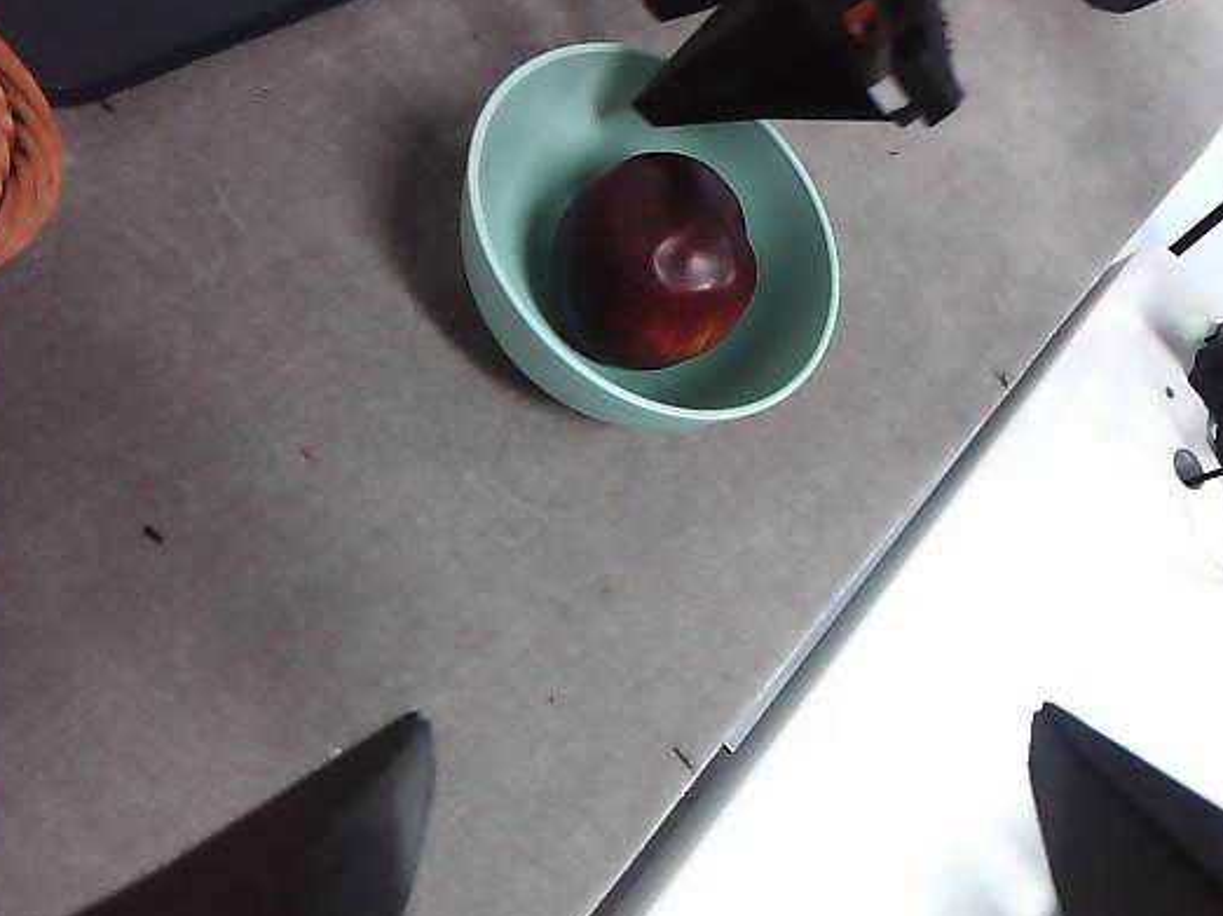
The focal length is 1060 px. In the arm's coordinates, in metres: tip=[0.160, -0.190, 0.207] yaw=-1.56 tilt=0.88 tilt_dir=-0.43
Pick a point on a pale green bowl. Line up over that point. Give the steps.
Pale green bowl: pixel (558, 122)
Spot straight below the gripper: (410, 859)
Error right in the image ≈ 0.012 m
Error up in the image ≈ 0.215 m
Image right, in the arm's axes = (cos(yaw), sin(yaw)) = (cos(-1.56), sin(-1.56)) = (0.011, -1.000)
Image up, in the arm's axes = (-sin(yaw), cos(yaw)) = (1.000, 0.011)
Move = error right × image right + error up × image up = 0.012 × (0.011, -1.000) + 0.215 × (1.000, 0.011) = (0.215, -0.010) m
Target = tip + move = (0.160, -0.190) + (0.215, -0.010) = (0.375, -0.200) m
Distance to move = √(0.215² + (-0.010)²) = 0.215 m
Already lined up (within 0.02 m)? 0.215 ≥ 0.02, so no
